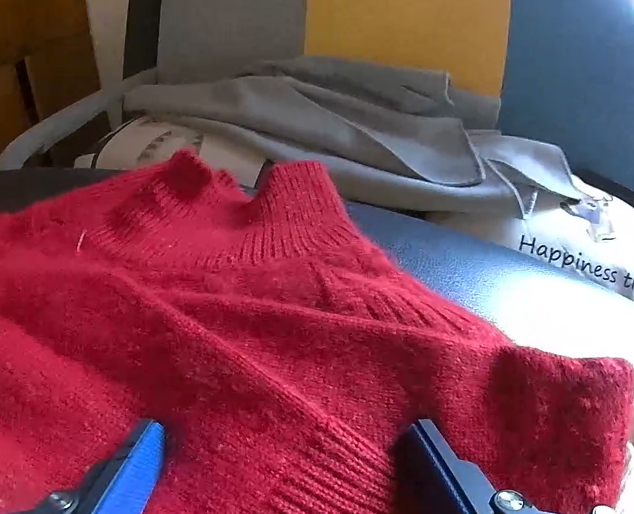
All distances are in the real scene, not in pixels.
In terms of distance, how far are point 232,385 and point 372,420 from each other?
4.5 centimetres

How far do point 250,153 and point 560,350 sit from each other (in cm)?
46.1

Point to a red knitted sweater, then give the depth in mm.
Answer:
(226, 323), 129 mm

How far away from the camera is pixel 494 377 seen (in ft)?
0.370

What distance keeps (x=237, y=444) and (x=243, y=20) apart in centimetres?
81.8

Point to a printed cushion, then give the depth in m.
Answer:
(599, 263), 0.399 m

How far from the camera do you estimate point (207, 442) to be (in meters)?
0.097

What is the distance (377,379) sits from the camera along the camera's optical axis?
4.54 inches

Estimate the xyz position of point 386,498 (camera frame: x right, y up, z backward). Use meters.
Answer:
(0.021, -0.065, -0.086)

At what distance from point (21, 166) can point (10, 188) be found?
28.3 centimetres

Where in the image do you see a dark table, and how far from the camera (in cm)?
[497, 275], 20.2 cm

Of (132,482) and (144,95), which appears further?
(144,95)

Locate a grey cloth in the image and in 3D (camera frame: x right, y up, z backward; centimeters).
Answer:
(346, 137), at (4.2, 16.6, -49.5)

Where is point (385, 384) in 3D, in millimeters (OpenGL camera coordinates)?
(23, -41, -114)

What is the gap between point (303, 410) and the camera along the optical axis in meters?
0.103

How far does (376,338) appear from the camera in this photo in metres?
0.123

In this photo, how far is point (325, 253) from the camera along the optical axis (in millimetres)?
167

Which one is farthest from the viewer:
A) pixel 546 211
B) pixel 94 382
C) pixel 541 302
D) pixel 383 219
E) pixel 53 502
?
pixel 546 211

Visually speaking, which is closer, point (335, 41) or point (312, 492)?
point (312, 492)

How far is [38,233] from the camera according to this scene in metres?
0.182

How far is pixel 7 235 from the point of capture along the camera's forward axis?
182 millimetres
